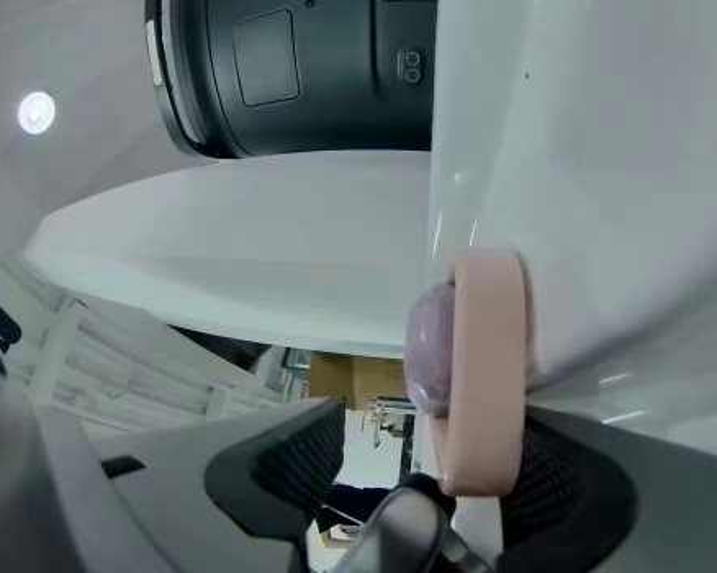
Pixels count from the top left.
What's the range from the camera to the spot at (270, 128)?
around 434 millimeters

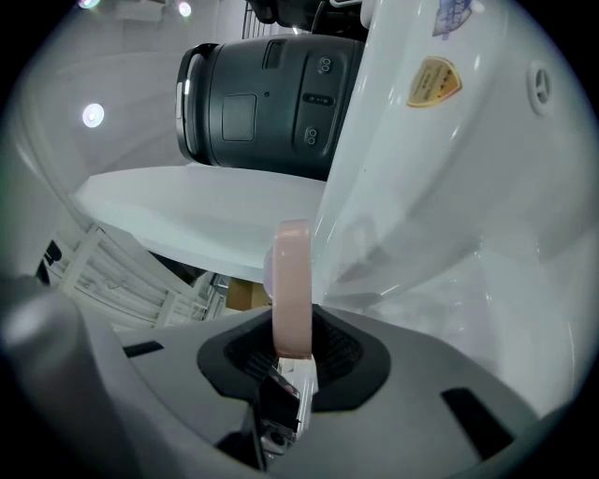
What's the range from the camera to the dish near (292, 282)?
around 88 millimeters

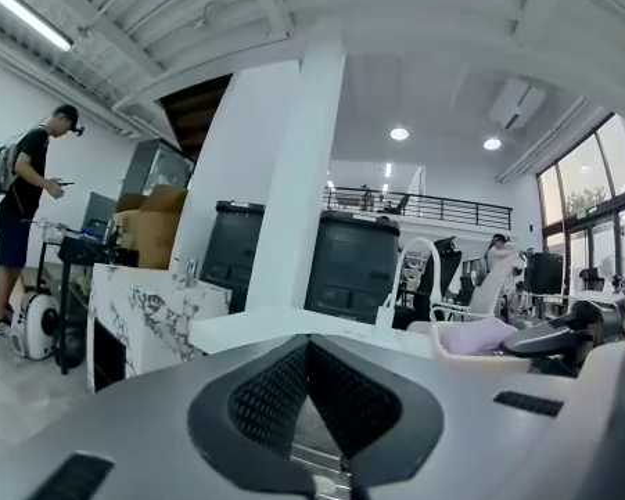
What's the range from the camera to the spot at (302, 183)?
around 965 millimeters

